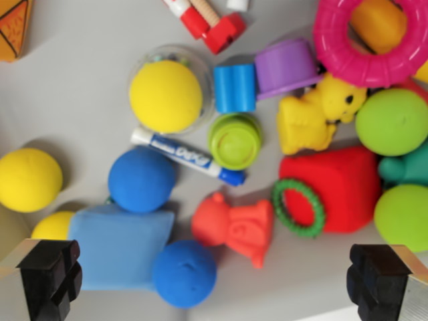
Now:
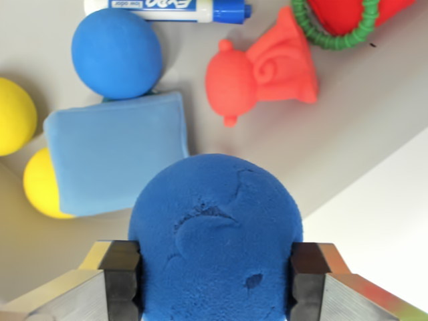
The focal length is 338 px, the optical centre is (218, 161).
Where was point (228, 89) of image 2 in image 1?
[208, 230]
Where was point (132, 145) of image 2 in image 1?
[126, 247]
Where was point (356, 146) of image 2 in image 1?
[274, 306]
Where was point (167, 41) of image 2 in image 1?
[180, 172]
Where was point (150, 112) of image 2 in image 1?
[147, 225]
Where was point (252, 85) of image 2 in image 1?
[225, 235]
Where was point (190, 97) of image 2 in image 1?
[180, 212]
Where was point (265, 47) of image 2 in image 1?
[243, 216]
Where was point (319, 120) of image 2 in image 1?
[259, 273]
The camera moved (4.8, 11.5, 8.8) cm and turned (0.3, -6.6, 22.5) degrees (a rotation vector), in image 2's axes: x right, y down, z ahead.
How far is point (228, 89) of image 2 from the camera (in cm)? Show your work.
In image 1: (208, 230)
Lens distortion: small
With the camera's turn undone = (208, 230) rotated by (-0.3, 6.6, -22.5) degrees = (274, 223)
Parallax in y = 223 - 89 = 134 px
Pixels from centre = 223 - 161 = 62 px
Depth = (focal length * move down - pixels from centre * move ahead) / parallax = (338 * 11.5 - 62 * 8.8) / 134 = (3887 - 545.6) / 134 = 3341.4 / 134 = 24.9 cm
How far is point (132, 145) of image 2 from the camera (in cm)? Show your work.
In image 1: (126, 247)
Lens distortion: small
With the camera's turn undone = (126, 247) rotated by (-0.3, 6.6, -22.5) degrees = (205, 268)
Parallax in y = 268 - 145 = 123 px
Pixels from centre = 268 - 161 = 107 px
Depth = (focal length * move down - pixels from centre * move ahead) / parallax = (338 * 11.5 - 107 * 8.8) / 123 = (3887 - 941.6) / 123 = 2945.4 / 123 = 23.9 cm
